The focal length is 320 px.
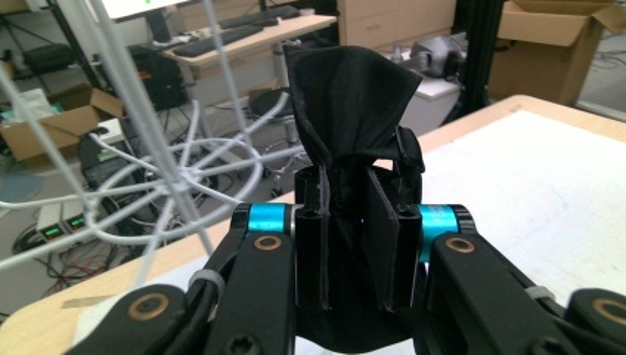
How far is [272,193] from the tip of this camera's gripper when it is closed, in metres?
1.462

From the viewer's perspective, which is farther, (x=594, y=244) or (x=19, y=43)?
(x=19, y=43)

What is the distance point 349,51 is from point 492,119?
2.194ft

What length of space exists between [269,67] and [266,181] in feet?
2.479

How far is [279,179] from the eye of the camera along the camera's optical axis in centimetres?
164.2

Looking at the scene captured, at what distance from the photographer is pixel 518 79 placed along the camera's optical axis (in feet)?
6.357

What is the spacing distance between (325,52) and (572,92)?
2.365 meters

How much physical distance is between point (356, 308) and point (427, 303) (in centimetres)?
1.8

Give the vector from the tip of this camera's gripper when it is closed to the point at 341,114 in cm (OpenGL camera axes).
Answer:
(-0.1, 2.6, 2.0)

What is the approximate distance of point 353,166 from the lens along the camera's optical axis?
96mm

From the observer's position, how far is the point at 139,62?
2327 mm

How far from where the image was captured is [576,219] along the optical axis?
15.42 inches

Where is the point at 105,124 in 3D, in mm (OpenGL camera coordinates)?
(-962, 244, -1475)

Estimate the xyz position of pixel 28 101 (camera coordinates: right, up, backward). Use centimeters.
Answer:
(-171.7, 46.0, -191.9)

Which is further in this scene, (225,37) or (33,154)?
(33,154)

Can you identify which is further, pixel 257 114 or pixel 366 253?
pixel 257 114

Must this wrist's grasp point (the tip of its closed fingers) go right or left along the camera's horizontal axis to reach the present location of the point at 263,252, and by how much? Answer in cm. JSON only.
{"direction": "left", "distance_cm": 2.0}

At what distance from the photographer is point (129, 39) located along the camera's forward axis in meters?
2.461

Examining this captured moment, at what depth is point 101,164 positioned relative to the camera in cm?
124.9

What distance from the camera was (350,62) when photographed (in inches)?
3.69

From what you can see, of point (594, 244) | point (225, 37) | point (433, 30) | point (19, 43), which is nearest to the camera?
point (594, 244)

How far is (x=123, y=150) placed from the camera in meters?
1.341

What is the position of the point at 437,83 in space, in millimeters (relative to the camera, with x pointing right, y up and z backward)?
(946, 714, -2427)

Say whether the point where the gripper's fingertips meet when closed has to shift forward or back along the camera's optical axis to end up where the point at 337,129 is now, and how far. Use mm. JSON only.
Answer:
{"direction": "back", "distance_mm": 20}

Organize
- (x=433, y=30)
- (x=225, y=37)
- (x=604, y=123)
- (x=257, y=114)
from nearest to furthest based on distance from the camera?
(x=604, y=123) → (x=257, y=114) → (x=225, y=37) → (x=433, y=30)

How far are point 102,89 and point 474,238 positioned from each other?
111.95 inches

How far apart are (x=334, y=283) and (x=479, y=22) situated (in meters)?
1.509
